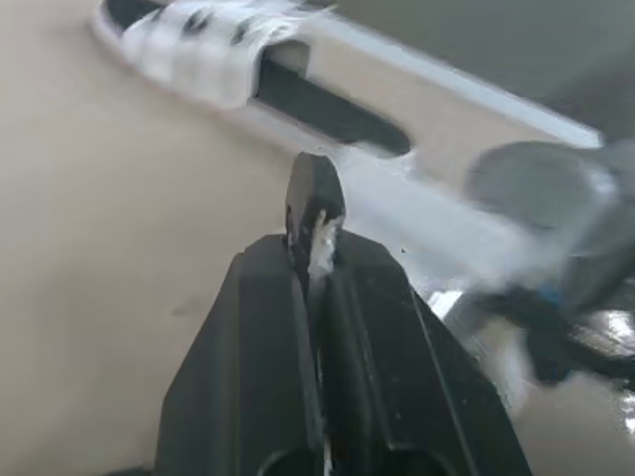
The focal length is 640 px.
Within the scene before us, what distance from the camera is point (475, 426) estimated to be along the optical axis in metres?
0.063

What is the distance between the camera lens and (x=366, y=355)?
6.6cm

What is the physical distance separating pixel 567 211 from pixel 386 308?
0.180 metres

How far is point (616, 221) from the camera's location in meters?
0.236

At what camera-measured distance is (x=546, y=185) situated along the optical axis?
241 mm

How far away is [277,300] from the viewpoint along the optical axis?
0.072 m

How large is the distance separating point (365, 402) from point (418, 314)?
0.044 feet

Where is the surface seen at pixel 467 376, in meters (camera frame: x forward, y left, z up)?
(0.067, -0.015, -0.014)

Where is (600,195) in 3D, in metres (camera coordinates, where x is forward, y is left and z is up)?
(0.238, -0.100, 0.015)

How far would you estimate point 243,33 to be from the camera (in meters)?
0.409

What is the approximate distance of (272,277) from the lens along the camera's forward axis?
7.6cm

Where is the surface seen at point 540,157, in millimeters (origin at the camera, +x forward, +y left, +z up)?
(253, -85, 31)

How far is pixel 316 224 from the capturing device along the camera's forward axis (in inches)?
3.28

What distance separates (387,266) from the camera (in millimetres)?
79
